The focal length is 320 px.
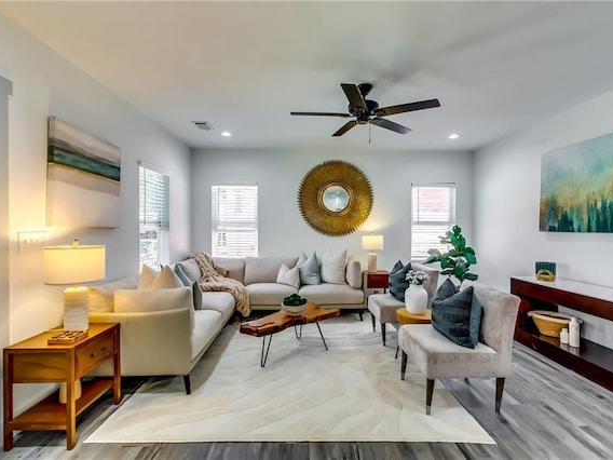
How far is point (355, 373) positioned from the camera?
9.52ft

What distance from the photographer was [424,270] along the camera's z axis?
3.77 meters

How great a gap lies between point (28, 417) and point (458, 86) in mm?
4213

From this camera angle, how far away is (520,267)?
442 cm

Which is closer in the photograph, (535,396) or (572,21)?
(572,21)

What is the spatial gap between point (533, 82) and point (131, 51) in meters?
3.48

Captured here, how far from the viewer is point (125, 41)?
2290mm

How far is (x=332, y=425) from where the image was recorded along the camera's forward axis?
84.5 inches

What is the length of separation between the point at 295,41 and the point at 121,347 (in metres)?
2.62

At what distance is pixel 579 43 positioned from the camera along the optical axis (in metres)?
2.30

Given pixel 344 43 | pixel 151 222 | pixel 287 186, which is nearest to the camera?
pixel 344 43

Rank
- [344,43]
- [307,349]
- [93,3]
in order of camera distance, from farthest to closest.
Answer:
[307,349]
[344,43]
[93,3]

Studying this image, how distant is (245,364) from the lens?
3.11m

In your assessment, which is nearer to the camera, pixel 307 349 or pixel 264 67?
pixel 264 67

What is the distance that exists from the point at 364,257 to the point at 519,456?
3908mm

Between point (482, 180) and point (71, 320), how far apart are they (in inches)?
229

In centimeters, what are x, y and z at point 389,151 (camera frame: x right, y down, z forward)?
(147, -139, 564)

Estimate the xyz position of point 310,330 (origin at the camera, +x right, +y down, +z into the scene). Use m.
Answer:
(0.05, 1.31, 4.11)

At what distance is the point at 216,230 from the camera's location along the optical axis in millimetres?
5630

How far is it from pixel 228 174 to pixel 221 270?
1.72 metres

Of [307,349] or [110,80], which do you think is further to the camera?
[307,349]

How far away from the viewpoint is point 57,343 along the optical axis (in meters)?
1.99

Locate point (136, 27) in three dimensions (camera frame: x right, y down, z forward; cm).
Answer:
(-113, -135, 212)
